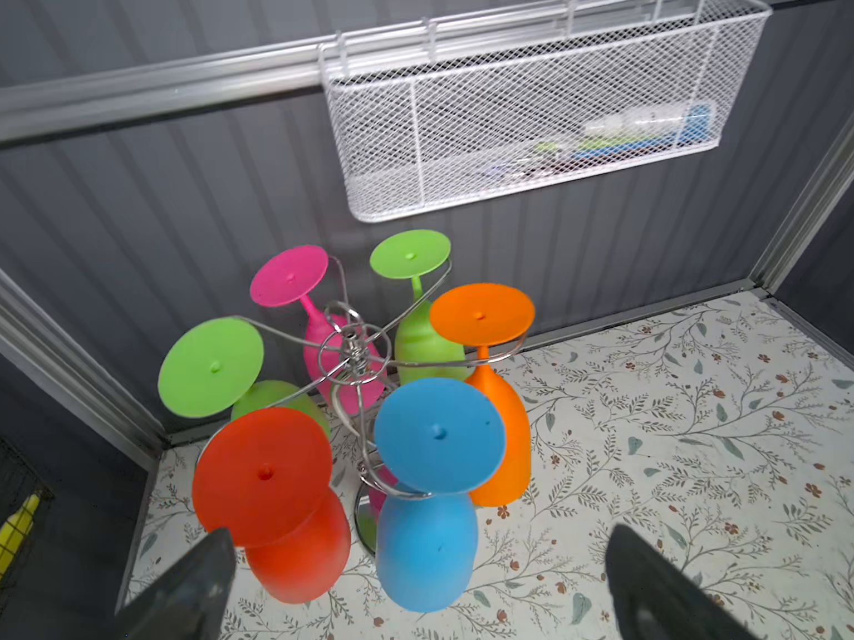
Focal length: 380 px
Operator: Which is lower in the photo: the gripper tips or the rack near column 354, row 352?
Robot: the gripper tips
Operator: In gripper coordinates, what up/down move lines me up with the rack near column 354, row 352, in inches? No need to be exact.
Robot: down by 2 in
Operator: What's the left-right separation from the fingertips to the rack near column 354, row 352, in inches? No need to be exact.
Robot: left by 2 in
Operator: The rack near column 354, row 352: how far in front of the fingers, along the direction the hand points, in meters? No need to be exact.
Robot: 0.19 m
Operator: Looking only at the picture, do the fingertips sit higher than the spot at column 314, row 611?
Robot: yes
